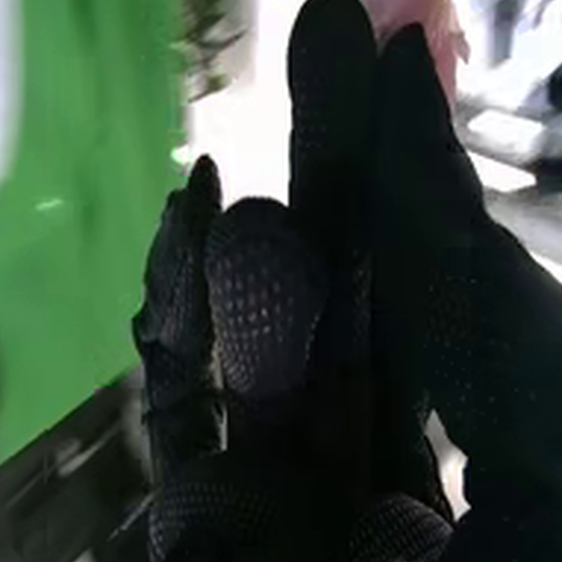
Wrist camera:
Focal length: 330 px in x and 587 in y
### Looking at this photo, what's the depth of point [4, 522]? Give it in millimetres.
About 2413 millimetres

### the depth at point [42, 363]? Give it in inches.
About 49.8 inches

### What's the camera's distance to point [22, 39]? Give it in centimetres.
About 95.9 centimetres

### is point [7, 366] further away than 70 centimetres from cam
Yes

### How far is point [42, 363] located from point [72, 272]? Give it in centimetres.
About 24.2 centimetres

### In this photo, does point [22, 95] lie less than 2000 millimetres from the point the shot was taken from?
Yes

